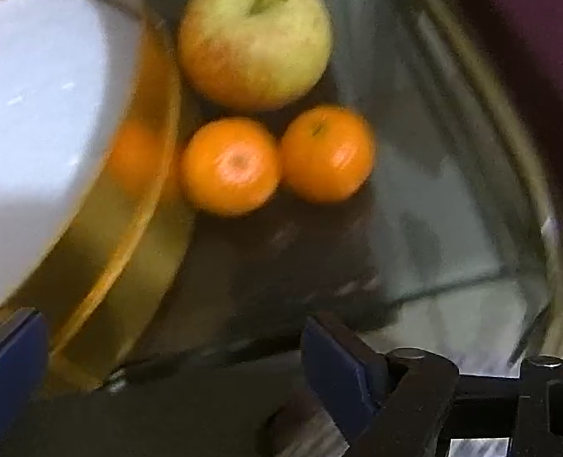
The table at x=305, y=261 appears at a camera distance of 30.3 centimeters.
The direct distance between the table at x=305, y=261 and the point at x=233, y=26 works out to 11.9 centimeters.
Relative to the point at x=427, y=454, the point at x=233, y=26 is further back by 21.3 centimeters.
